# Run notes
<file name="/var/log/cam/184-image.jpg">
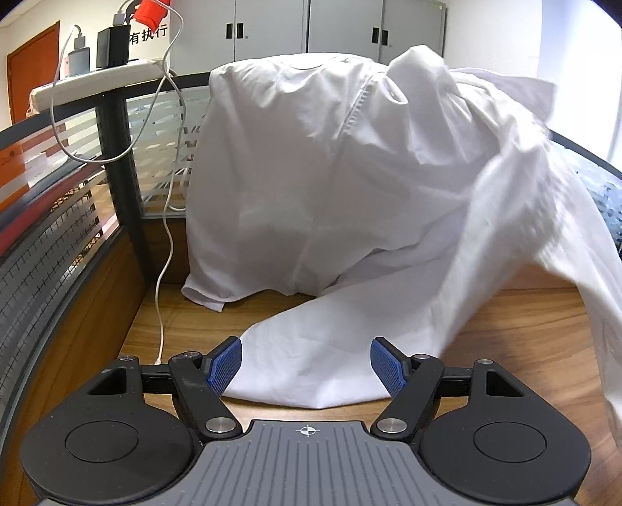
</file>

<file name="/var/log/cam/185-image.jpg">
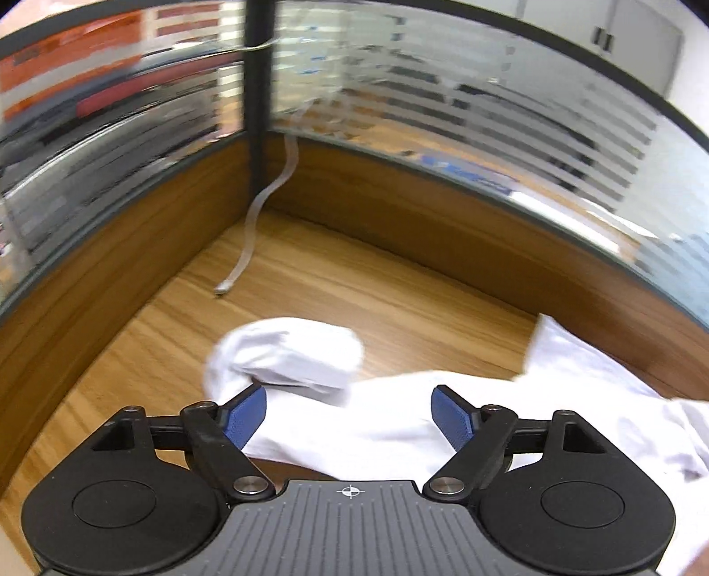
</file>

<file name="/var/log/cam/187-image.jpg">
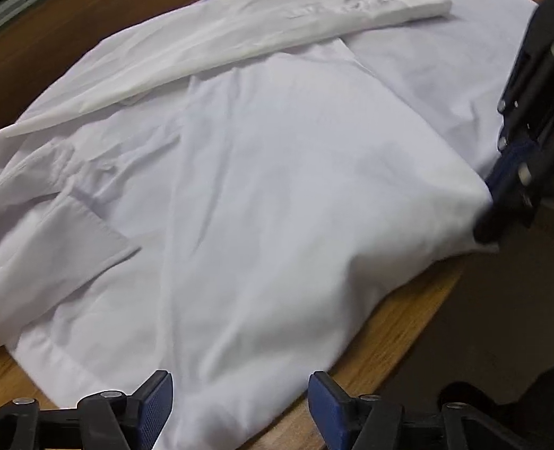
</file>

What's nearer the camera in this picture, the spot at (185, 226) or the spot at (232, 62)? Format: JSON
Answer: {"value": "spot at (185, 226)"}
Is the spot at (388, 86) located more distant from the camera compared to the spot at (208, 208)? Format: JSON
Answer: {"value": true}
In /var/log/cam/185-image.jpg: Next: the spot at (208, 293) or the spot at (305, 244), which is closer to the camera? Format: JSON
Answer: {"value": "spot at (208, 293)"}
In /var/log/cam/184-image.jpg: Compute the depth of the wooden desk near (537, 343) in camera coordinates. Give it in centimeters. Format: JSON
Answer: {"value_cm": 37.5}
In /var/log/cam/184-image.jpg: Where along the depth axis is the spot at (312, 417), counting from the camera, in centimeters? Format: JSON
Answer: {"value_cm": 29.7}
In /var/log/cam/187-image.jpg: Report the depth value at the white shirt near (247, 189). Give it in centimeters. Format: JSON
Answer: {"value_cm": 25.6}
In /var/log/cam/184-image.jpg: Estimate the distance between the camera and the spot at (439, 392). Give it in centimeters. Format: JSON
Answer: {"value_cm": 8.0}
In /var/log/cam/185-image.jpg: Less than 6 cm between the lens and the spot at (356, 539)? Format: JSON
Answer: {"value": true}
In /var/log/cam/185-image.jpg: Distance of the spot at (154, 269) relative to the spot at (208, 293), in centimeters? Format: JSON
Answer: {"value_cm": 7.4}
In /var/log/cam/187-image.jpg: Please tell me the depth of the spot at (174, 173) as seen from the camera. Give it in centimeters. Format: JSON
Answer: {"value_cm": 28.0}
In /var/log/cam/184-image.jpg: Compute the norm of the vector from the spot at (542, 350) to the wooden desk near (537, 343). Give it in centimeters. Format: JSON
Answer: {"value_cm": 1.8}
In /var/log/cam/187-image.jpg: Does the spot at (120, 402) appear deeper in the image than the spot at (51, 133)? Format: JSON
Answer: {"value": false}
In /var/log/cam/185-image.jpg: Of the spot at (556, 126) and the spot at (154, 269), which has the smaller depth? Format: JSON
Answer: {"value": "spot at (556, 126)"}
